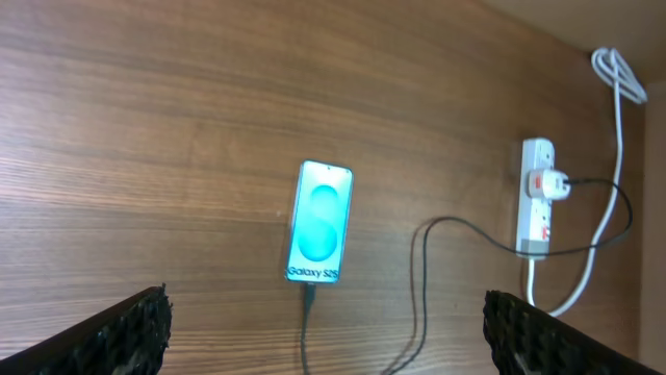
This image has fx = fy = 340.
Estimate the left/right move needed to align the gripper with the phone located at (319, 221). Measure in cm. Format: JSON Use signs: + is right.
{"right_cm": -1.7}
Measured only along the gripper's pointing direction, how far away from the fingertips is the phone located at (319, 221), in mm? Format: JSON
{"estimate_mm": 284}
